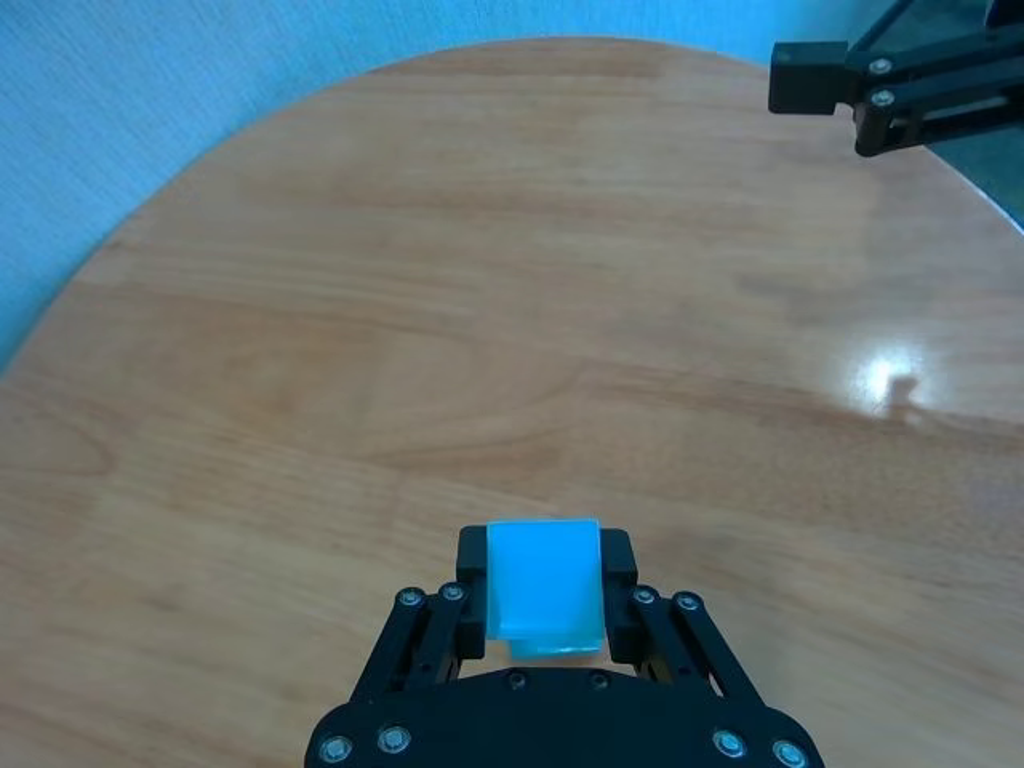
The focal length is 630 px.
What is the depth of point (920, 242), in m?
0.306
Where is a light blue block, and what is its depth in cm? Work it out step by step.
Position in the image: (546, 600)
Edges: (546, 520), (546, 655)
Size in the image = 655 − 520 = 135 px
Physical size ≈ 3.3 cm
Distance = focal length × physical size ÷ size in the image = 630 × 3.3 ÷ 135 = 15.4 cm
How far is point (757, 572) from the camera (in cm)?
25.9
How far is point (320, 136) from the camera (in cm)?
42.2
